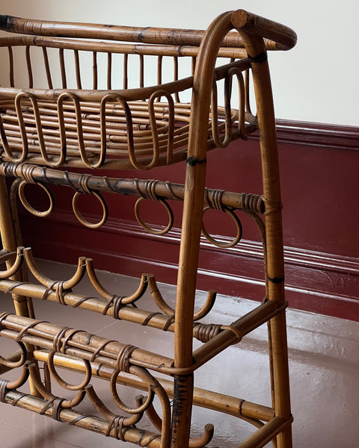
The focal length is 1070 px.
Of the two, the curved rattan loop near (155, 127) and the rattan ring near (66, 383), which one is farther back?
rattan ring

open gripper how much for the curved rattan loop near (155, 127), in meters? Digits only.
0.036

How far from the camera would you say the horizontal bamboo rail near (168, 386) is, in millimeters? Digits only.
2210

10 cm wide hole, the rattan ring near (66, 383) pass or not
yep

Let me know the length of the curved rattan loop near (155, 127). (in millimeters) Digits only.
123

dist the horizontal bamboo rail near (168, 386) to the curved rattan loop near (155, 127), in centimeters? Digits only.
68.8

